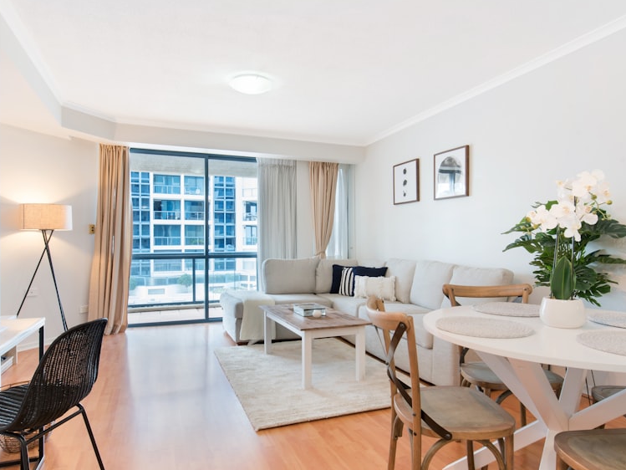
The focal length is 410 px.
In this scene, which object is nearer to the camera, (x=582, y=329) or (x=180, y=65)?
(x=582, y=329)

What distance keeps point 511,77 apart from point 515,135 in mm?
499

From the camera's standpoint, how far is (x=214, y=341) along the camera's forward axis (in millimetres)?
4605

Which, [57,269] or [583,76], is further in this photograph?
[57,269]

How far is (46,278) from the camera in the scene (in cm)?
458

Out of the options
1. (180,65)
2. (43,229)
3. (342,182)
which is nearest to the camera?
(180,65)

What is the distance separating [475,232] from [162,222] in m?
3.94

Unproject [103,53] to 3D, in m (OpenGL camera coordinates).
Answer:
(-1.59, 1.37, -3.14)

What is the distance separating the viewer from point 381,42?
2970 millimetres

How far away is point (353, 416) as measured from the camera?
8.78 feet

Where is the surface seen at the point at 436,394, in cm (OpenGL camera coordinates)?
(55, -70, -179)

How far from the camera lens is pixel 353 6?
2520 millimetres

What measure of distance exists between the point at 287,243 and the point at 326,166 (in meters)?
1.31

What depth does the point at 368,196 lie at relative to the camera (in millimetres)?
5941

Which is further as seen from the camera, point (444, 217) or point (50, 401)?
point (444, 217)

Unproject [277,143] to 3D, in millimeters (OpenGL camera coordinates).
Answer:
(-482, 1246, -5638)

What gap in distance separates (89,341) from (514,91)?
11.9 feet

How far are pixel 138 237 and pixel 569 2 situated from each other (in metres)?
5.02

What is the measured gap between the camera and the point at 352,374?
11.3ft

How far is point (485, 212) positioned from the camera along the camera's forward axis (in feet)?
12.7

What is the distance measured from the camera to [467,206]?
4086mm

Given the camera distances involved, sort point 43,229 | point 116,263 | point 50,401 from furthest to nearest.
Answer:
point 116,263 → point 43,229 → point 50,401

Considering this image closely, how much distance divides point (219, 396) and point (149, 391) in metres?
0.57
